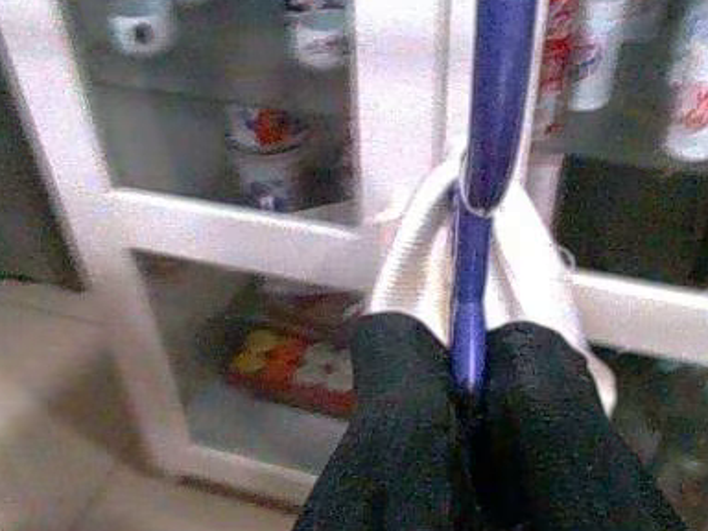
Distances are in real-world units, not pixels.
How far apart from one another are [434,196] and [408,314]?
0.025 metres

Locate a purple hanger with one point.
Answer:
(498, 65)

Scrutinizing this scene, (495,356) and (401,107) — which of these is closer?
(495,356)

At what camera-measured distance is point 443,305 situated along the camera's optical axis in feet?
0.330

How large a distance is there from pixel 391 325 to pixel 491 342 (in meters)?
0.013

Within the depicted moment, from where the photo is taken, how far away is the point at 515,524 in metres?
0.067

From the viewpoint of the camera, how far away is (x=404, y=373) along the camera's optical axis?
0.083m

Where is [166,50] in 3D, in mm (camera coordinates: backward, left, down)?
(-693, 169, -194)

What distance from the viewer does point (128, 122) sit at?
0.686 meters

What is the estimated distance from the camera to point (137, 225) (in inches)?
28.08

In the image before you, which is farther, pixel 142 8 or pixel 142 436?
pixel 142 436

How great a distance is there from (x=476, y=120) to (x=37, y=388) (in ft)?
3.748

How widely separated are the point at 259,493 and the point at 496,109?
2.921ft

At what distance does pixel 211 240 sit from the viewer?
702mm

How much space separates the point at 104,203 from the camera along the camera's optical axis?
0.706 m

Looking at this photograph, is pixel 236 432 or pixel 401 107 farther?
pixel 236 432

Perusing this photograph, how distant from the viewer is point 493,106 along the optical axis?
2.90 inches

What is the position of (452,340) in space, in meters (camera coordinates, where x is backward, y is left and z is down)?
(-0.095, -0.013, 0.010)
